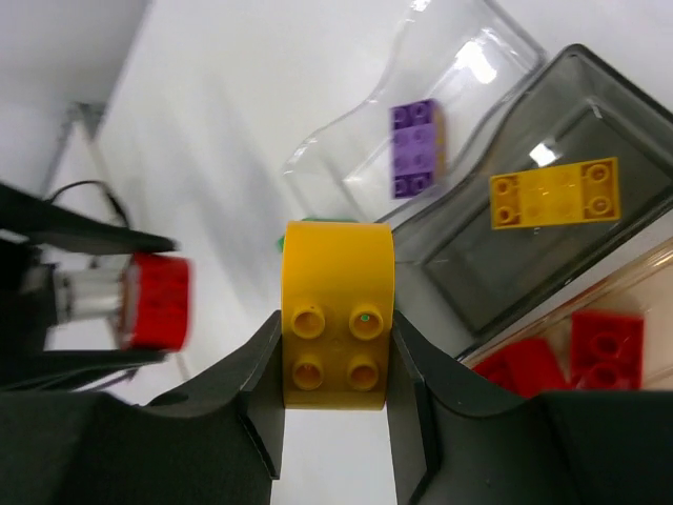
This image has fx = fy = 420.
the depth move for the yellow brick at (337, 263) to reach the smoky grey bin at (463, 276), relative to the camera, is farther
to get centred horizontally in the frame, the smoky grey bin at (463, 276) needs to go left.
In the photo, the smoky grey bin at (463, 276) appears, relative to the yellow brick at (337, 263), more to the right.
